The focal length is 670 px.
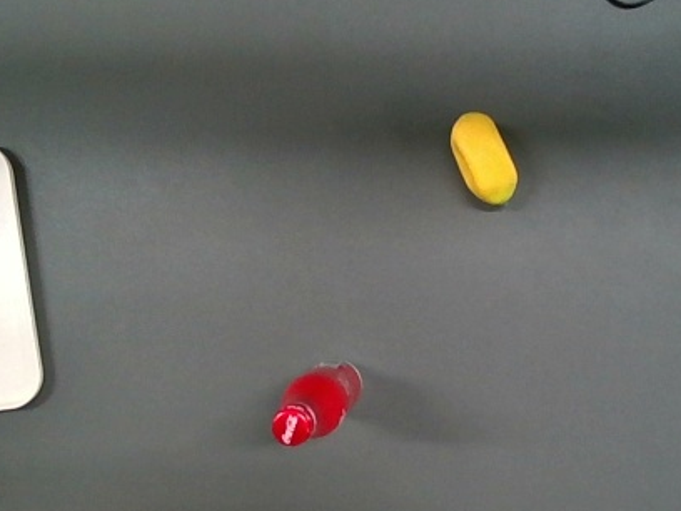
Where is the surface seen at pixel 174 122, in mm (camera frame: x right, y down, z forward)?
(-160, -128, 670)

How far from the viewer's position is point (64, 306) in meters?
0.683

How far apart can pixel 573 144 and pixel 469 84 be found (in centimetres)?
11.2

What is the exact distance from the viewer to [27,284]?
2.254 ft

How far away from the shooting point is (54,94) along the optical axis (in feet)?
2.259

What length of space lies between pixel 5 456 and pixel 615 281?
62.8 centimetres

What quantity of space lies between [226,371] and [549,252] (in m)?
0.333

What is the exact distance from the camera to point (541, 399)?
0.607 m

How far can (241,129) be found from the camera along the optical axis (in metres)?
0.659

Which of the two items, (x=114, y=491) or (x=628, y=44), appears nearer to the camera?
(x=628, y=44)

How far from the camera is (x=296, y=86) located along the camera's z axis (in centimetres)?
65.3

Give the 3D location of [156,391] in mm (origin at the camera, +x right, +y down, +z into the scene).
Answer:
(-183, 136, 665)

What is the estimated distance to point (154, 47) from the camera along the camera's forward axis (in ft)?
2.212

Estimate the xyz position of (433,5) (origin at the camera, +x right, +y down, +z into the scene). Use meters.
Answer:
(0.087, -0.233, 0.635)

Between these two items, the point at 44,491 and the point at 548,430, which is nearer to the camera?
the point at 548,430

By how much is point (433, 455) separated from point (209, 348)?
0.795 ft

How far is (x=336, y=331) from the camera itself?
2.097 feet

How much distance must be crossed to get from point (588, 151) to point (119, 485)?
56.2cm

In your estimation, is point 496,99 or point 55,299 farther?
point 55,299

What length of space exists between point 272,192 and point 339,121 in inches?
3.70

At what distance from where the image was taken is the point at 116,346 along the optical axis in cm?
67.3
